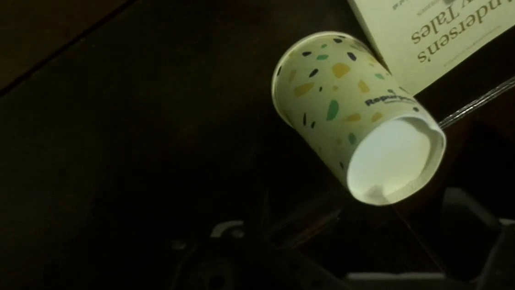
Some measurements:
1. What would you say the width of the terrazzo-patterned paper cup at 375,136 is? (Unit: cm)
6.4 centimeters.
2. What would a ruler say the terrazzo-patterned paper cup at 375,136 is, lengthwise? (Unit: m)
0.133 meters.
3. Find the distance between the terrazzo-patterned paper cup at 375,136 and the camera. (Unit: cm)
17.4 centimeters.
